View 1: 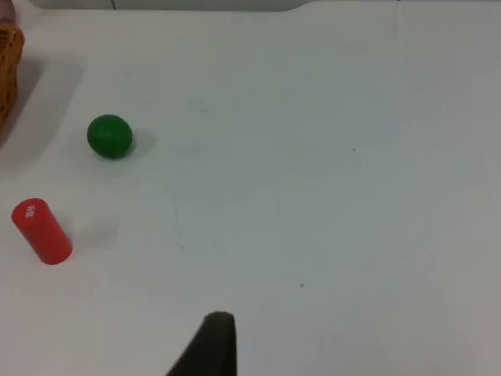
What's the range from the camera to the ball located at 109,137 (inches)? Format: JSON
{"result_in": 21}
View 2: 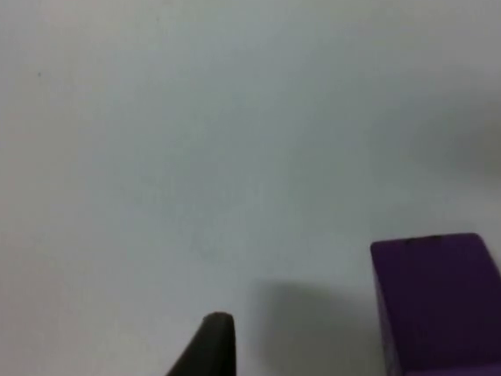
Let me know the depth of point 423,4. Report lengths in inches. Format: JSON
{"result_in": 6}
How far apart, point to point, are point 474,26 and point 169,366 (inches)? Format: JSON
{"result_in": 5}
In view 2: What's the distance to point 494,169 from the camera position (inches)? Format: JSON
{"result_in": 6}
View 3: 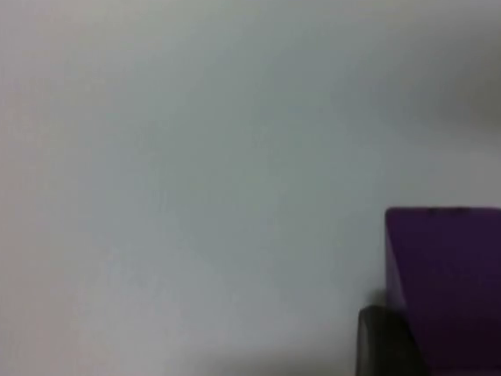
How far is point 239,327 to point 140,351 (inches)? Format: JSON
{"result_in": 1}
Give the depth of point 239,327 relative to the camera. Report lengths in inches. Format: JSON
{"result_in": 5}
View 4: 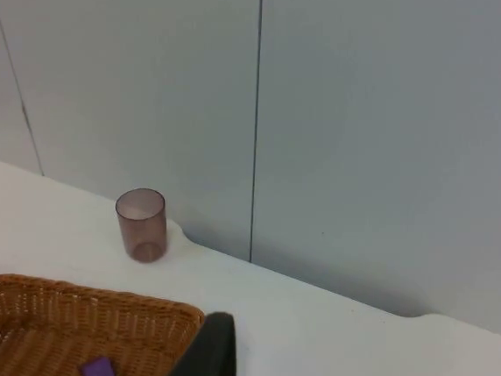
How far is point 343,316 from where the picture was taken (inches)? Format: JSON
{"result_in": 30}
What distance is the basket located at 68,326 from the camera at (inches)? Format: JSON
{"result_in": 27}
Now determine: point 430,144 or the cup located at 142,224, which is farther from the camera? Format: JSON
{"result": "cup located at 142,224"}
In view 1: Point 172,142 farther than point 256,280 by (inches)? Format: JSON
{"result_in": 5}
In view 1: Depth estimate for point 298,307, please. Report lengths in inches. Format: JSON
{"result_in": 17}
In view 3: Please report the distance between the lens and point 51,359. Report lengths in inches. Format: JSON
{"result_in": 5}
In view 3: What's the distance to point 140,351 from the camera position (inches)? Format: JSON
{"result_in": 5}
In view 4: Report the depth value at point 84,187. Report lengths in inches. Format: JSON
{"result_in": 38}
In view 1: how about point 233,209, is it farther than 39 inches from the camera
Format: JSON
{"result": false}
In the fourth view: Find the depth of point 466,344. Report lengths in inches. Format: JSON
{"result_in": 28}
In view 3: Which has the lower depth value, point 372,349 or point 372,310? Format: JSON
{"result": "point 372,349"}
